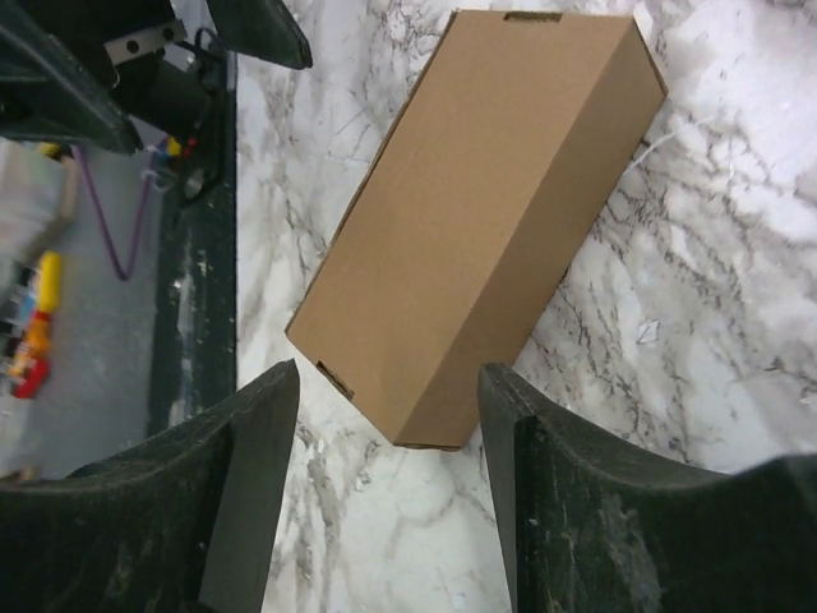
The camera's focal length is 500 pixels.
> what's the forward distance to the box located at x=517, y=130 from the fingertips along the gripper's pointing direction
0.097 m
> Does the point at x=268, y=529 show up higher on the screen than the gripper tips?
No
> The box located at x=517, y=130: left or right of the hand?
Right
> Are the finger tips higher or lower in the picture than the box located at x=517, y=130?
Lower
